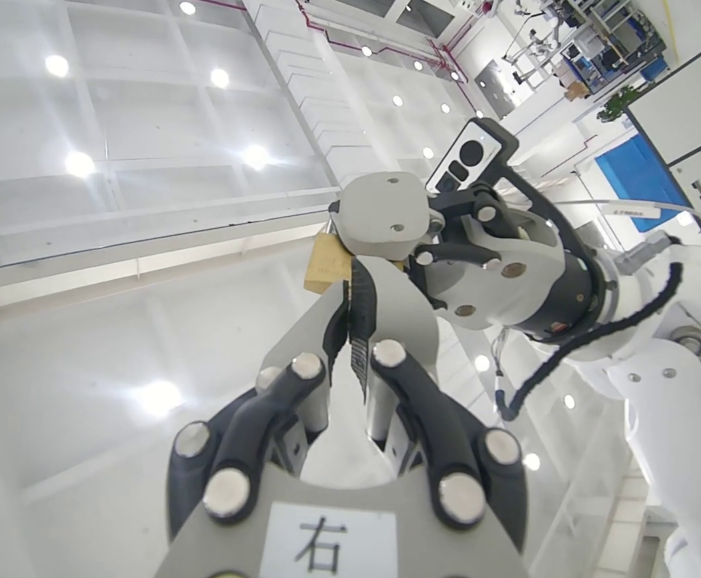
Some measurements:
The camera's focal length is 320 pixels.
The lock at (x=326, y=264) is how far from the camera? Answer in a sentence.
The estimated depth of the lock at (x=326, y=264) from the camera is 0.16 m.
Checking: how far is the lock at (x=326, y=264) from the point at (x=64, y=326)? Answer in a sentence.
The 3D distance between the lock at (x=326, y=264) and the point at (x=64, y=326) comes to 3.07 m.
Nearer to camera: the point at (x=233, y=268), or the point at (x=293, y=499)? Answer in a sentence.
Looking at the point at (x=233, y=268) and the point at (x=293, y=499), what sits nearer the lens is the point at (x=293, y=499).
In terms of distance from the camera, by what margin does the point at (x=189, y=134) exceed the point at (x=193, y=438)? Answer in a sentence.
Relative to the point at (x=193, y=438), the point at (x=189, y=134) is further back by 3.23 m.
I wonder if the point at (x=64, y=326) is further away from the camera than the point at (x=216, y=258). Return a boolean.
false
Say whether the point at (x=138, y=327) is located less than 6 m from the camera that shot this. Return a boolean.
true
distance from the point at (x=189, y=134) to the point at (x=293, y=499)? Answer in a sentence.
distance from the point at (x=189, y=134) to the point at (x=293, y=499) is roughly 4.07 m
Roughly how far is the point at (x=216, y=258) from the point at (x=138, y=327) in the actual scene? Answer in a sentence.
From the point at (x=216, y=258) to the point at (x=138, y=327) it is 0.92 m.
